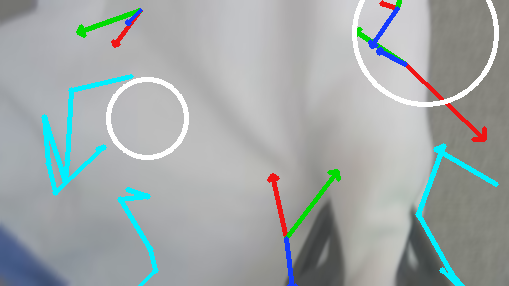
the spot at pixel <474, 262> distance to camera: 14 cm
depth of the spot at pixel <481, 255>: 14 cm
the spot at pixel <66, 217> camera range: 16 cm
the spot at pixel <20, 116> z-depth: 17 cm
